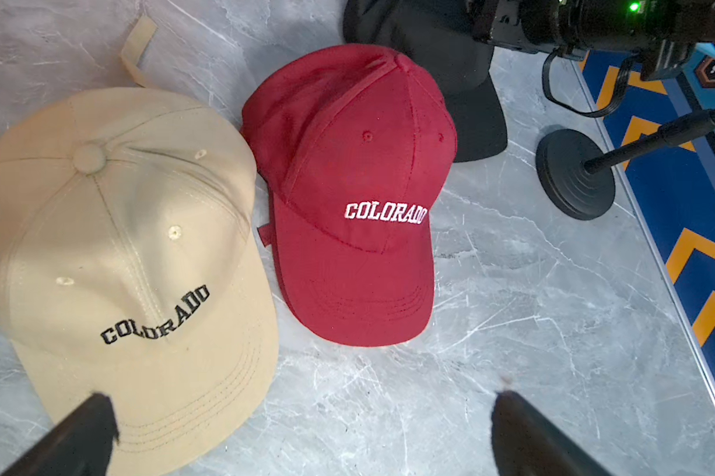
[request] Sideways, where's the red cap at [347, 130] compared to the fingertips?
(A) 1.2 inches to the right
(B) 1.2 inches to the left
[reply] A
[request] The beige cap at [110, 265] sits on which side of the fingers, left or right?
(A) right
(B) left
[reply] B
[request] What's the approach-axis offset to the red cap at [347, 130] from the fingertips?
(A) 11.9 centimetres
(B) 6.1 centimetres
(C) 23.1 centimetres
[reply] C
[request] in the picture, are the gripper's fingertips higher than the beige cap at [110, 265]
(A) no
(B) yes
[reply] A
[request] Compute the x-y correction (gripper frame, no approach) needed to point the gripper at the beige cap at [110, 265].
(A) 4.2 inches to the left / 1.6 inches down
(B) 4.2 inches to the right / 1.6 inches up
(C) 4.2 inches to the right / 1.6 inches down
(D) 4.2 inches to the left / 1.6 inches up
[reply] A
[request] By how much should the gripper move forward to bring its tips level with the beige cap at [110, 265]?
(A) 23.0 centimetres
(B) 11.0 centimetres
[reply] B
